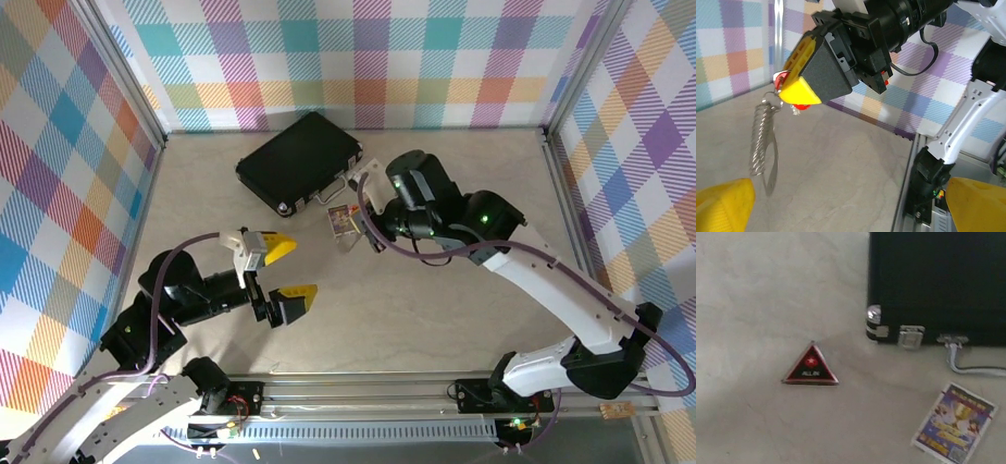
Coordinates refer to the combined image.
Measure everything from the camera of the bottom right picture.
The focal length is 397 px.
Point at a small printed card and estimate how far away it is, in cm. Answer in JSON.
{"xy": [954, 425], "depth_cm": 43.0}
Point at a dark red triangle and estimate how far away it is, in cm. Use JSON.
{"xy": [810, 367], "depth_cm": 48.9}
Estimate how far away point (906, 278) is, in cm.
46.1
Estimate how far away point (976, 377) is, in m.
0.472
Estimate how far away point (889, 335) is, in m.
0.471
